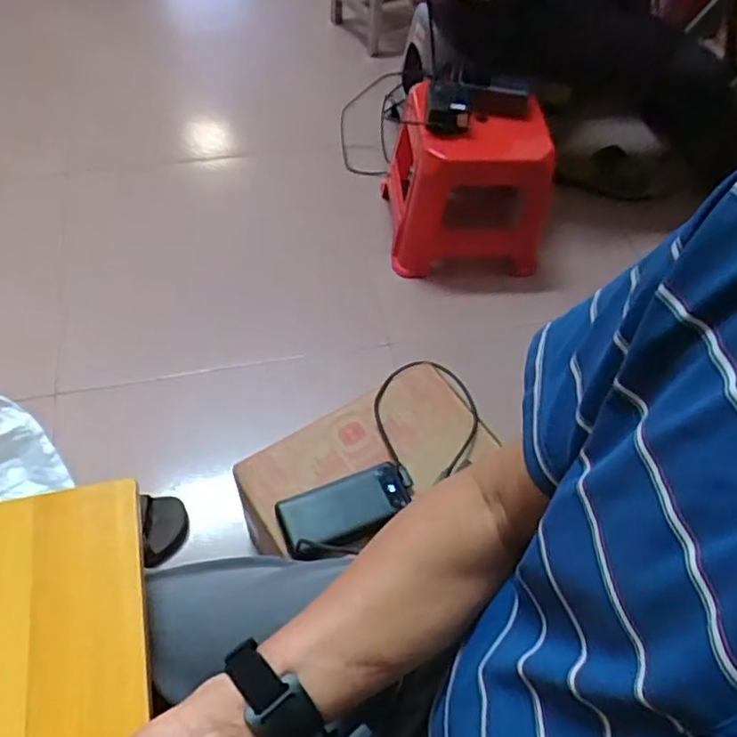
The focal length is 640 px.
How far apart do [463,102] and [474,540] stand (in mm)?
833

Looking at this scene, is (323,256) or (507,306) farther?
(323,256)

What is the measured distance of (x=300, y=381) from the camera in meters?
1.165

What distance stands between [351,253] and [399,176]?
0.649 feet

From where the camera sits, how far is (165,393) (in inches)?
44.25

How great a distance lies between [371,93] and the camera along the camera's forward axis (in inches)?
53.08

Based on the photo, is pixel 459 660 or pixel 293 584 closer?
pixel 459 660

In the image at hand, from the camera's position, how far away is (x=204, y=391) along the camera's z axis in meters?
1.140

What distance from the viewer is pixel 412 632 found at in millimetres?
404

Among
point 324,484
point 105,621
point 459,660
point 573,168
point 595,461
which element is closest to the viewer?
point 595,461

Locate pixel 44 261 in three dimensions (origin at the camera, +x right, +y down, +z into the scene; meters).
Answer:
(-0.735, -0.243, 1.458)

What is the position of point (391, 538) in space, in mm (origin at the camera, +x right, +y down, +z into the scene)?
(15, 113, 428)

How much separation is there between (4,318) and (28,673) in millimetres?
1269

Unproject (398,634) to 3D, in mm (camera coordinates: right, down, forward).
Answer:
(19, 166, 402)

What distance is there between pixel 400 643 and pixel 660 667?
19.0 cm

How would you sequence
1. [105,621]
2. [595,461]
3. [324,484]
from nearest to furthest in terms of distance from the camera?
[595,461] < [105,621] < [324,484]

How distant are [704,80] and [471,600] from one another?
1.303 metres

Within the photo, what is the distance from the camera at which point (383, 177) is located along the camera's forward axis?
1349 mm

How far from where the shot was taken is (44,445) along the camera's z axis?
98.2 centimetres

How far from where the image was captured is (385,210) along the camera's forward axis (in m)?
1.389

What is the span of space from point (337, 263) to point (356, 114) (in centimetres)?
32.0

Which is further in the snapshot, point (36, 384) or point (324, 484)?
point (36, 384)

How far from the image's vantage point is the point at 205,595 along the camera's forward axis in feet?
1.697
